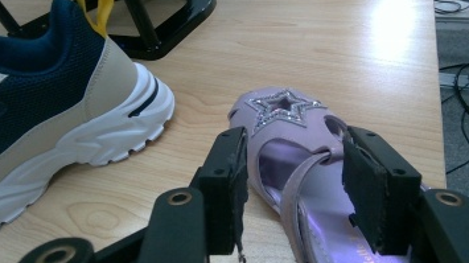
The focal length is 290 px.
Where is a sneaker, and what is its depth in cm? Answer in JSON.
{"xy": [82, 103], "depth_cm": 18.8}
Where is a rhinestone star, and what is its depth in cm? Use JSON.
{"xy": [280, 106], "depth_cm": 17.2}
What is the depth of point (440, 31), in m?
1.457
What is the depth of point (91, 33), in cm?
18.6
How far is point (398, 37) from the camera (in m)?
0.302
